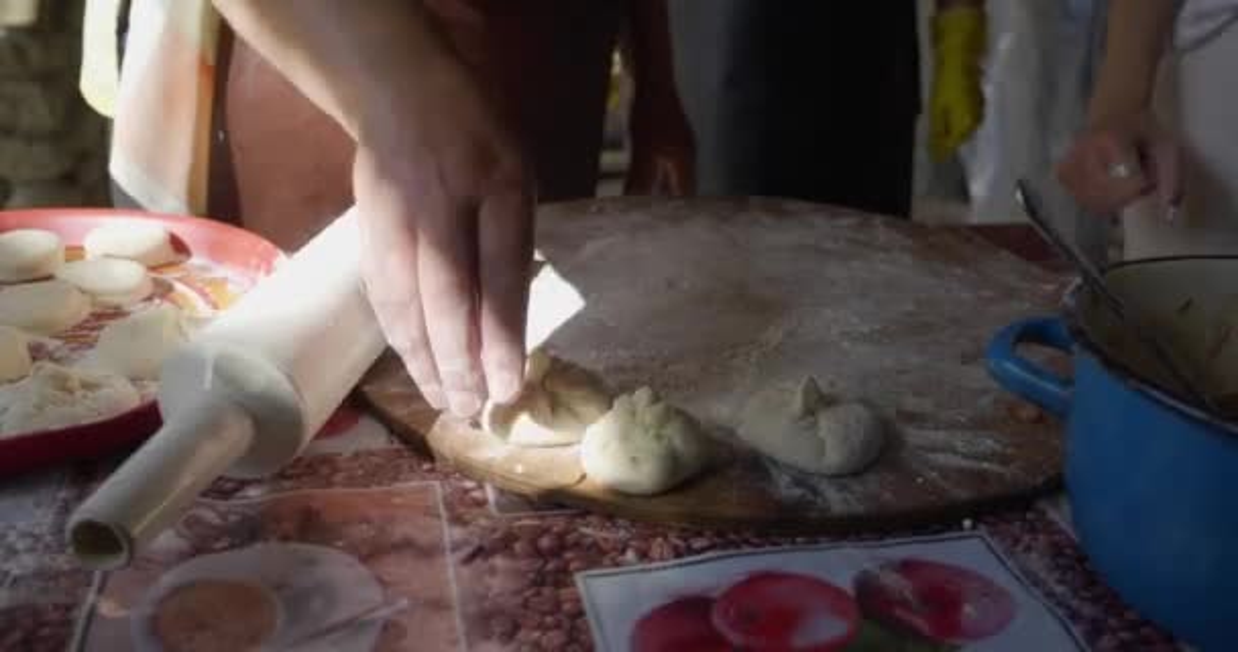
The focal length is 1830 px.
Prompt: What is the distance between the wooden cutting board seen at (764, 333) and the dough ball seen at (811, 430), measured point to point in cm? Roughly is fine. Tell me briefly.
Response: Close to 22 cm.

Prompt: The dough ball seen at (811, 430), length end to end in cm? Roughly is fine. Tell me briefly.
Response: Around 8 cm, longest side.

